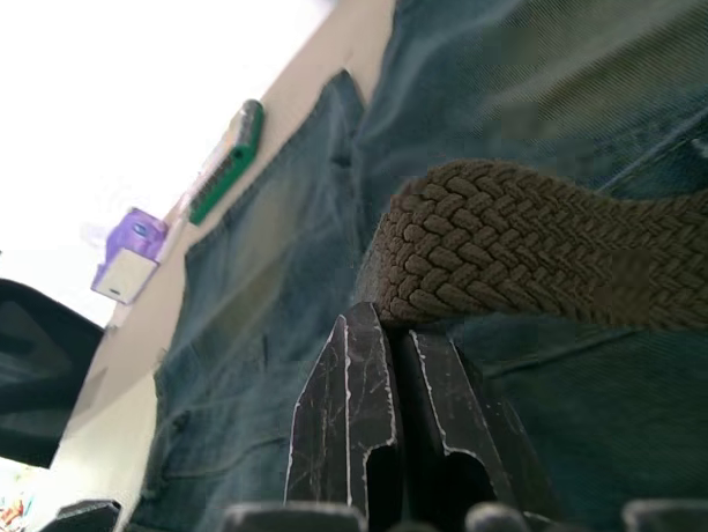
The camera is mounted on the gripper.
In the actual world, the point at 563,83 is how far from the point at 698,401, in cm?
12.6 cm

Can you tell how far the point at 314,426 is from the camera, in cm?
6.2 cm

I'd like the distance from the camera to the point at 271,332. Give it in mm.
279 mm

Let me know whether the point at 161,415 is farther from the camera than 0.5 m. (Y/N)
N

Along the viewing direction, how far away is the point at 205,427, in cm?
29.7 cm

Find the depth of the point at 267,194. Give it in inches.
16.3 in

